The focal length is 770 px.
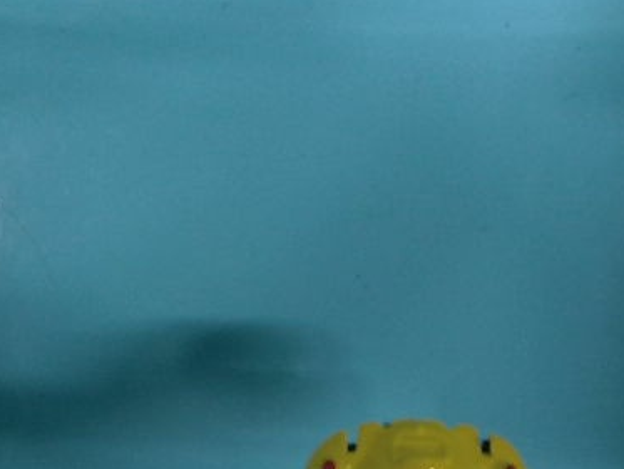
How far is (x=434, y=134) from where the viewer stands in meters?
0.198

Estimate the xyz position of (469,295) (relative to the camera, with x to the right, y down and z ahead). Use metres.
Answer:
(0.041, 0.016, 0.201)

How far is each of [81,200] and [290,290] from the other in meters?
0.060

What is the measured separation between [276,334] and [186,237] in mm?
35

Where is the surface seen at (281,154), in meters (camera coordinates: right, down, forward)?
(-0.008, -0.020, 0.202)

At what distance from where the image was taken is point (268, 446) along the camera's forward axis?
0.683 feet

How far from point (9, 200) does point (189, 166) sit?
1.93 inches

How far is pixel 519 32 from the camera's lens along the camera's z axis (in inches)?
7.65

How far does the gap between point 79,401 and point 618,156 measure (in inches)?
6.16

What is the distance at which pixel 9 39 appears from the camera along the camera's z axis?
0.671 feet

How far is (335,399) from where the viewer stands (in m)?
0.206

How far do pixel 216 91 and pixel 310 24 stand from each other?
0.029 meters

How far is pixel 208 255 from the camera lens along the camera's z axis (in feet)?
0.674

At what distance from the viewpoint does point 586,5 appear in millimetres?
192

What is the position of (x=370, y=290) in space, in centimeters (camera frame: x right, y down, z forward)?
(1.5, 1.5, 20.3)

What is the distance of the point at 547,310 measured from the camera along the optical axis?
7.88 inches

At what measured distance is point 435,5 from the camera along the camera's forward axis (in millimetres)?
195
